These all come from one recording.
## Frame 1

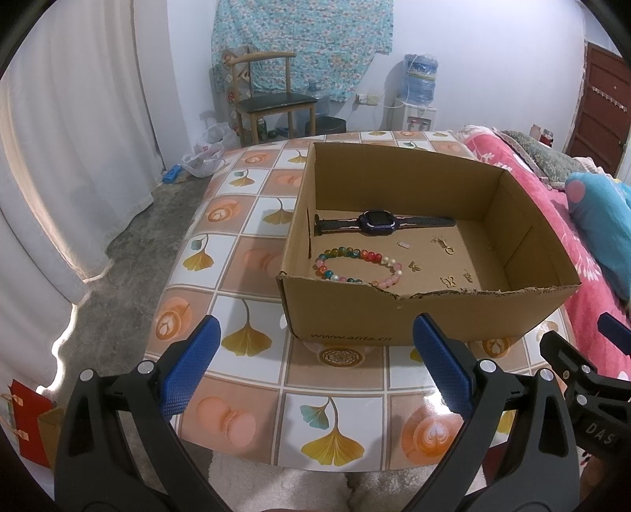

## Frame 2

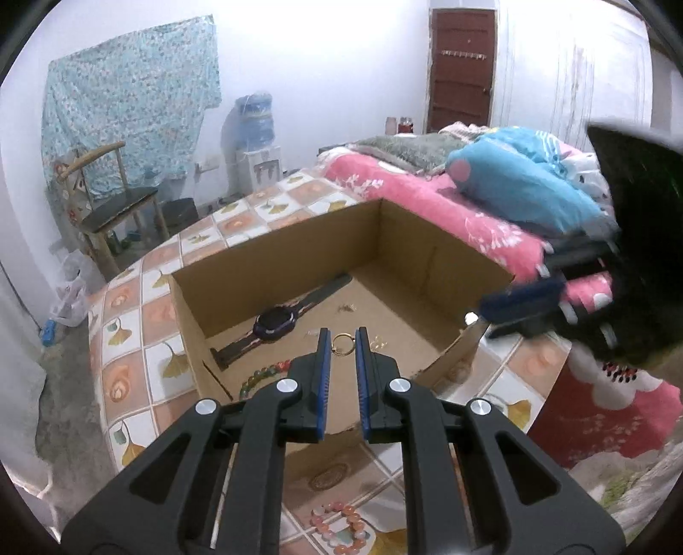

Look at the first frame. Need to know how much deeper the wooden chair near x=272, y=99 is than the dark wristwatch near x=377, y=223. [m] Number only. 0.882
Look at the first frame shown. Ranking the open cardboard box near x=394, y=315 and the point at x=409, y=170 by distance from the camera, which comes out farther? point at x=409, y=170
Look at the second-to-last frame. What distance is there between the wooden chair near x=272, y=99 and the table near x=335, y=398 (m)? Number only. 1.473
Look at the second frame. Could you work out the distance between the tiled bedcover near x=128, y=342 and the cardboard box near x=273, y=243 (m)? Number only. 0.277
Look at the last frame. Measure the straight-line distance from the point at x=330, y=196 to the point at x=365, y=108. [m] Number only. 2.023
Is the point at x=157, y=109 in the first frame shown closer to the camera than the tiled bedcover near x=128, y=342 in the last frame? no
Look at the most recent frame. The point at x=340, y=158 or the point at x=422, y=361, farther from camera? point at x=340, y=158
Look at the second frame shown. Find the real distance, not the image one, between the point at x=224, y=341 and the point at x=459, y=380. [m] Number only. 0.290
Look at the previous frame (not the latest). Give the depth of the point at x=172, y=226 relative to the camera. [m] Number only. 1.059
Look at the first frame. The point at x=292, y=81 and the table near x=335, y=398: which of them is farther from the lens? point at x=292, y=81
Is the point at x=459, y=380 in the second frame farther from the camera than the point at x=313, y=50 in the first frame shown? no
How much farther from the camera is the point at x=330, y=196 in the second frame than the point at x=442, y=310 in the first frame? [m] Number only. 0.429
